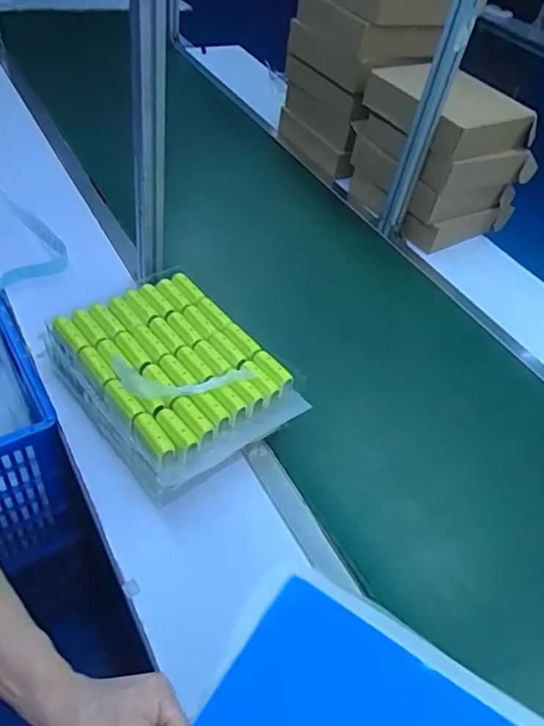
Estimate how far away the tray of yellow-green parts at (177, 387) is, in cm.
91.0
